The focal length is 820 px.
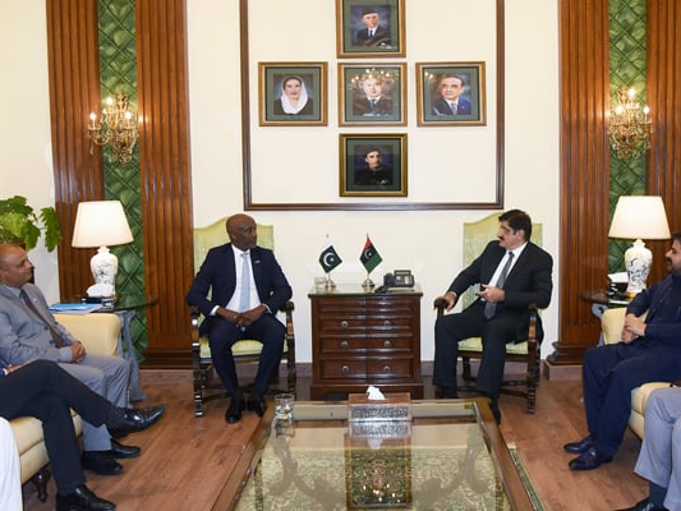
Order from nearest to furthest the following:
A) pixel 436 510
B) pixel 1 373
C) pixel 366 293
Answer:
pixel 436 510 < pixel 1 373 < pixel 366 293

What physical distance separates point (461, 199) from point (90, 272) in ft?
9.95

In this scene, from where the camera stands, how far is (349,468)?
3668 mm

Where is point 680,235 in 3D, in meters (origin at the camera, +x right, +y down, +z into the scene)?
(1.89, -0.11, 4.52)

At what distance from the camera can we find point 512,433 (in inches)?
205

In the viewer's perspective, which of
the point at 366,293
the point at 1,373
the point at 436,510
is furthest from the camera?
the point at 366,293

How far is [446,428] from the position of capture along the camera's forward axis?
411cm

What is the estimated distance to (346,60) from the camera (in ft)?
21.0

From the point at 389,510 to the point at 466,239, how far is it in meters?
3.41

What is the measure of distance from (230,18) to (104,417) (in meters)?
3.39

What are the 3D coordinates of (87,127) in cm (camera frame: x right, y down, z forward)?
(-199, -101, 650)

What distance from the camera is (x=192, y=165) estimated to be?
653 cm

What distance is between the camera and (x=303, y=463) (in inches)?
148

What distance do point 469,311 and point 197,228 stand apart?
2.26 metres

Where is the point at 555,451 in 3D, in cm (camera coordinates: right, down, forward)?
(128, 117, 486)

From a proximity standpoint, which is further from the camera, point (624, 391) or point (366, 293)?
point (366, 293)

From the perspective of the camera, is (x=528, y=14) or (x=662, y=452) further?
(x=528, y=14)

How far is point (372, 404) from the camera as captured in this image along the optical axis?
13.6 feet

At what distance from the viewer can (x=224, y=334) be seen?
563cm

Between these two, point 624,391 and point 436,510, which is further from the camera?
point 624,391

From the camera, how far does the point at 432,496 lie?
3.39m

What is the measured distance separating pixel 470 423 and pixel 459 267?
247 cm

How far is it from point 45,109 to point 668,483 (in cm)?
523
